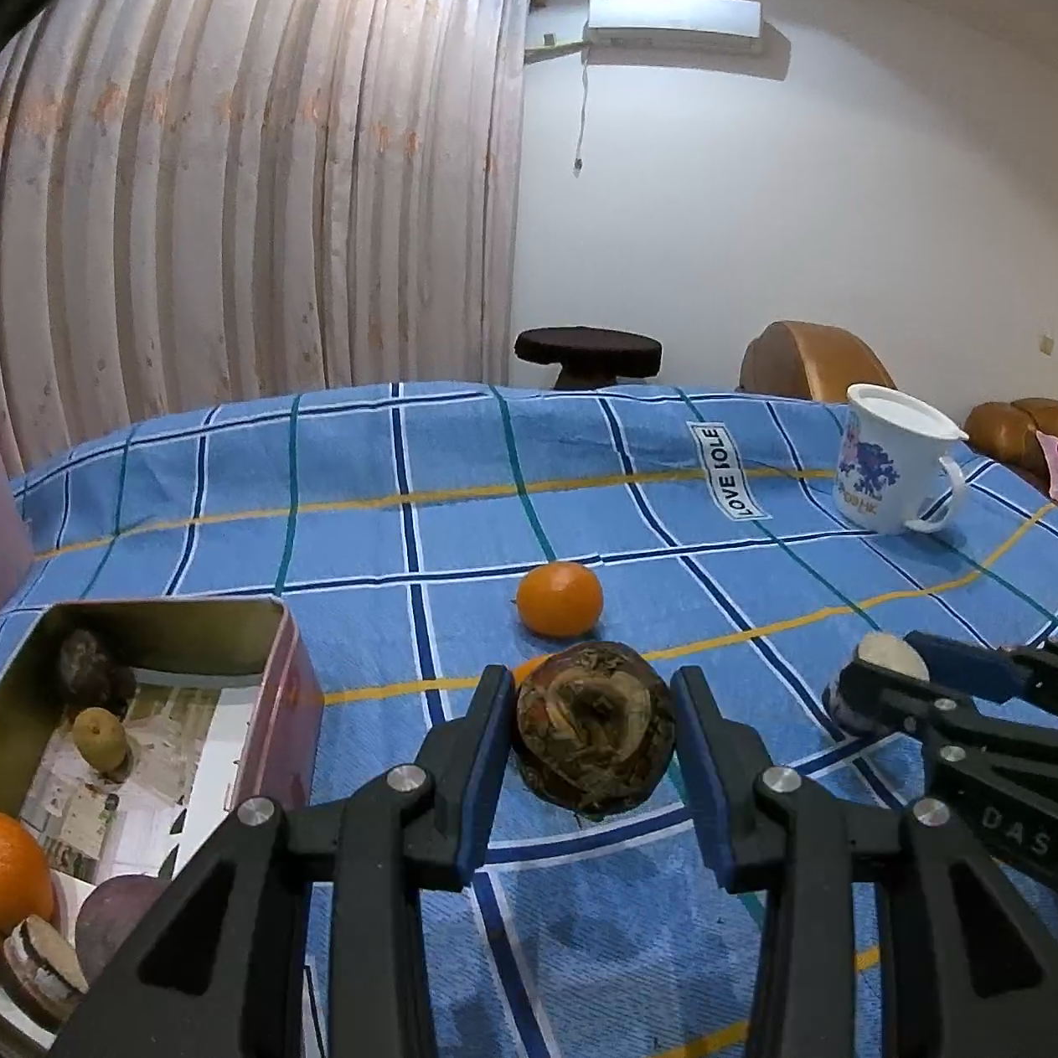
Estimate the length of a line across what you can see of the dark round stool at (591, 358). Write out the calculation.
Actual span ≈ 57.3 cm
Edge pixels: (519, 358), (660, 358)
Apparent span = 660 - 519 = 141 px
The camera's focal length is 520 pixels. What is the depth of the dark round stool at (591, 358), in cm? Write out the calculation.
Depth = focal length × actual span / apparent span = 520 × 57.3 / 141 = 211.3 cm
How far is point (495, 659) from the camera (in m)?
0.220
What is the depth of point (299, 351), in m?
1.141
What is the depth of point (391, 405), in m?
0.341
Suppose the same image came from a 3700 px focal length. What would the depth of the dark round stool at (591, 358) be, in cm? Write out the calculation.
Depth = focal length × actual span / apparent span = 3700 × 57.3 / 141 = 1503.6 cm
